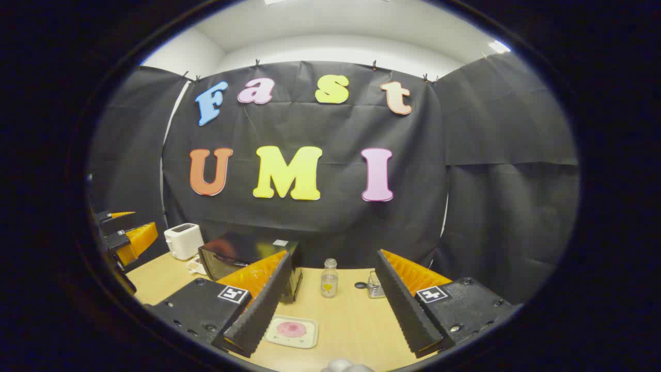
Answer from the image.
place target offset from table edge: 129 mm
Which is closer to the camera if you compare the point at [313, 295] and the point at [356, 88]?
the point at [313, 295]
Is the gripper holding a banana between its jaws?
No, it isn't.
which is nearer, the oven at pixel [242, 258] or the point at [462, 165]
the oven at pixel [242, 258]
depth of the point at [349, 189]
~79.3 centimetres
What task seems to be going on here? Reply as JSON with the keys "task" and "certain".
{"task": "a gripper is over a table of household items, perhaps about to handle one", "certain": false}
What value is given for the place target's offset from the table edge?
129 mm
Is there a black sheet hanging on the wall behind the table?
Yes, a black sheet covers the wall behind the table.
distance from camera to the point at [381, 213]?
~78.6 centimetres
